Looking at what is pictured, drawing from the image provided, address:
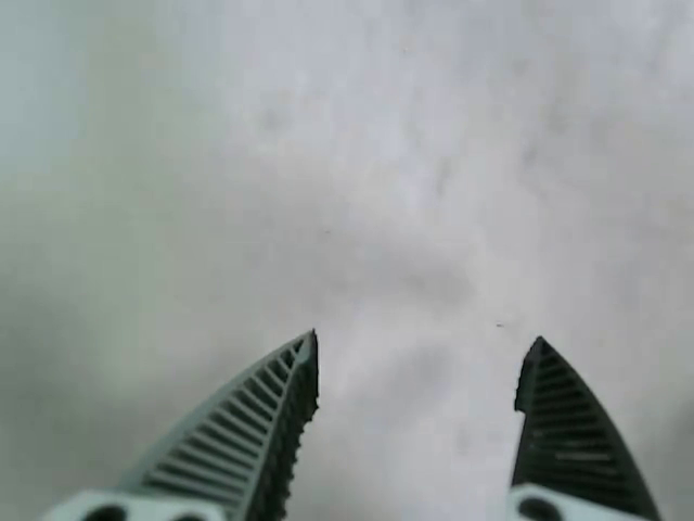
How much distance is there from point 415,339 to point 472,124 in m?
0.06

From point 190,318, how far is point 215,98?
68 millimetres

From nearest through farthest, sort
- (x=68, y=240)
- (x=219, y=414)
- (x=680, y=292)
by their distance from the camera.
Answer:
(x=219, y=414), (x=680, y=292), (x=68, y=240)

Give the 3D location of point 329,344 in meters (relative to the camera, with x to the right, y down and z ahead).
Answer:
(-0.005, 0.025, 0.150)

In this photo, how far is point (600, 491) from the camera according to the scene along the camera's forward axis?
0.259 feet

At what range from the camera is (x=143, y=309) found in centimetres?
15.6

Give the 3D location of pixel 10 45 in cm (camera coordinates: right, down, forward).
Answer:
(-10.6, -6.8, 15.3)

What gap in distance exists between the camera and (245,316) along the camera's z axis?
0.15 metres

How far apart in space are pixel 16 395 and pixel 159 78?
0.376 feet

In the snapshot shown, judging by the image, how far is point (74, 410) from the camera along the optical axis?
162 mm

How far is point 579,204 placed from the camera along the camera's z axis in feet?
0.45

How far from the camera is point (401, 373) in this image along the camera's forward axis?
0.15 metres

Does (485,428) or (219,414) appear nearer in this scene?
(219,414)

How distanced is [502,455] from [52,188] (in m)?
0.16

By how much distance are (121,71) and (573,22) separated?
131 millimetres

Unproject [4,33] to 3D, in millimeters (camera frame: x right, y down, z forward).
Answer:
(-108, -72, 153)

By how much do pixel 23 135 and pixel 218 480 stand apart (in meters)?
0.13

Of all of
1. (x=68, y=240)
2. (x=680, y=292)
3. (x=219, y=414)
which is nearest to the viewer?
(x=219, y=414)

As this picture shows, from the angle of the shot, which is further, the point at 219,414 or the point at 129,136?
the point at 129,136

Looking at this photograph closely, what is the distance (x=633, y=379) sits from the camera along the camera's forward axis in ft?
0.46

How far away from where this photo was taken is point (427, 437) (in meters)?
0.15

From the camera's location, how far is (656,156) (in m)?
0.13
